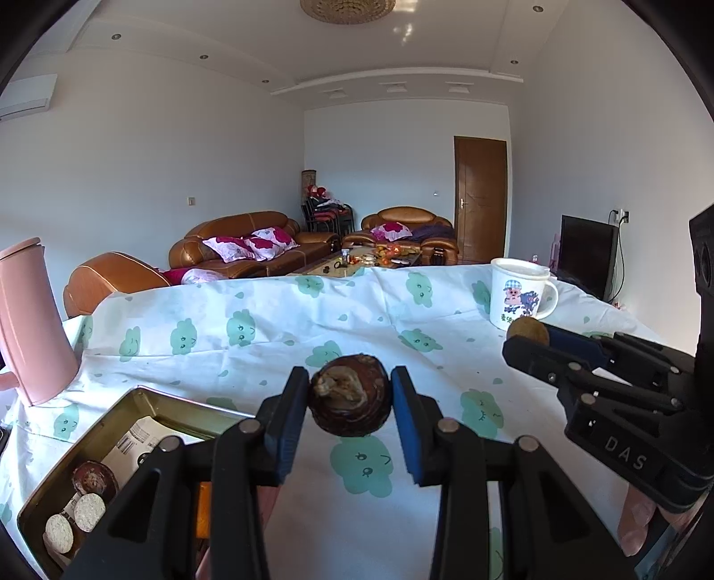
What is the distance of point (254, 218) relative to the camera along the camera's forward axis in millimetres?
3141

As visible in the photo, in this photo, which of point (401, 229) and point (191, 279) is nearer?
point (191, 279)

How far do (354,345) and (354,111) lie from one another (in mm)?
4862

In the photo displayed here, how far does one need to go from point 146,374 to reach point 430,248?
131.79 inches

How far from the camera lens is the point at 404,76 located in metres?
2.694

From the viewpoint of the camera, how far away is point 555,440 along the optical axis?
16.7cm

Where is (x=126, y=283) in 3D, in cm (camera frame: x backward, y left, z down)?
(-91.9, 99.9, -9.5)

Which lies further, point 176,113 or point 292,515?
point 176,113

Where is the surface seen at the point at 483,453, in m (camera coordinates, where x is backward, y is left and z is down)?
(-0.062, -0.038, 0.042)

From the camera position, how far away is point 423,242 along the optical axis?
10.889ft

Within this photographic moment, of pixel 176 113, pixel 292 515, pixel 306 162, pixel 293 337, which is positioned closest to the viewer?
pixel 292 515

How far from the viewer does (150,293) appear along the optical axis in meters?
0.370

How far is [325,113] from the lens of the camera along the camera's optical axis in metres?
3.988

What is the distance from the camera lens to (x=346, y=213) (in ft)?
13.797

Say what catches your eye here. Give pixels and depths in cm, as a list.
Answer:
- metal tin [147, 404]: 19.2 cm
- dark brown fruit [350, 402]: 10.5 cm

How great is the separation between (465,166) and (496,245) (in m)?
1.387

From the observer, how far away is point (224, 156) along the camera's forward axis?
273.7 centimetres

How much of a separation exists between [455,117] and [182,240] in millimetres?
4295
